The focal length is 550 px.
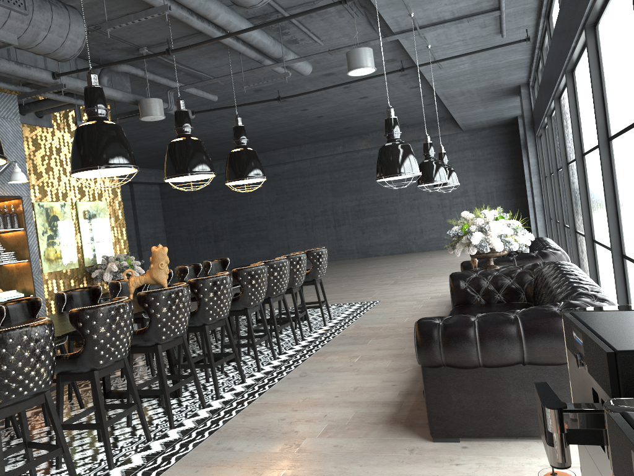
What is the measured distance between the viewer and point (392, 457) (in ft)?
10.8

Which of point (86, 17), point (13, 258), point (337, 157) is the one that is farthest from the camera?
point (337, 157)

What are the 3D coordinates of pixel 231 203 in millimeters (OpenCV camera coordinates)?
(-3302, -1117, 21295)

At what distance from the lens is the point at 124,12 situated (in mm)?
6772

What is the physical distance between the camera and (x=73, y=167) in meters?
4.95

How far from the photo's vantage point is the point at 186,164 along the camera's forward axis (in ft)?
20.5

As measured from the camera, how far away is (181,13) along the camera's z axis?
6.01m

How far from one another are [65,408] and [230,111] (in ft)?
29.6

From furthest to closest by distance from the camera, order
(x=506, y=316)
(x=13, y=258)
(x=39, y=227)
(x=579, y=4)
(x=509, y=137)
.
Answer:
(x=509, y=137)
(x=39, y=227)
(x=13, y=258)
(x=579, y=4)
(x=506, y=316)

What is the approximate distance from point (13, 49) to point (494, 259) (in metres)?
6.54

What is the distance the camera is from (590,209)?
5.55 m

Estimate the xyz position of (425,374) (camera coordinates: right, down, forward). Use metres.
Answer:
(0.67, 0.88, 3.40)

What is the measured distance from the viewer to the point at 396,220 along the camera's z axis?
62.9 feet

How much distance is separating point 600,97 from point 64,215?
7.73m

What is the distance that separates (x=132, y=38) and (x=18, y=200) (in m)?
2.77

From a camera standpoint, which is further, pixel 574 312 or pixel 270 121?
pixel 270 121

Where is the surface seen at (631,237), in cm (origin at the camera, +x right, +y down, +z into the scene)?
(216, 4, 378)

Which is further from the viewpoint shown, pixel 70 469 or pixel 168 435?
pixel 168 435

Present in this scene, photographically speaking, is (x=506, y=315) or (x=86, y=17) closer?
(x=506, y=315)

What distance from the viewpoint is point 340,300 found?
395 inches

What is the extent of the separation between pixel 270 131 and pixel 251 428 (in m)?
13.1

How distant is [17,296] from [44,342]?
5012mm

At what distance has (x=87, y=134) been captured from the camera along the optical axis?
4.92 m
